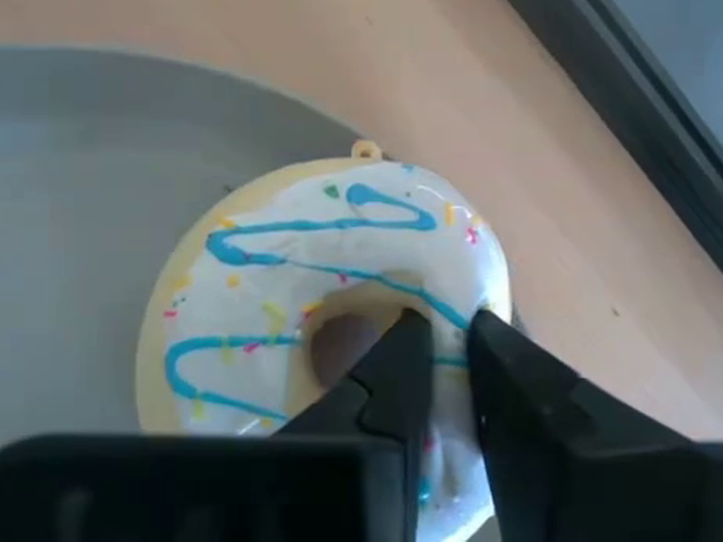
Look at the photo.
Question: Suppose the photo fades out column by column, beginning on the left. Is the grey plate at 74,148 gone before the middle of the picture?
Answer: yes

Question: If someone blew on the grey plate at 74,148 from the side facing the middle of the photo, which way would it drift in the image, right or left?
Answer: left

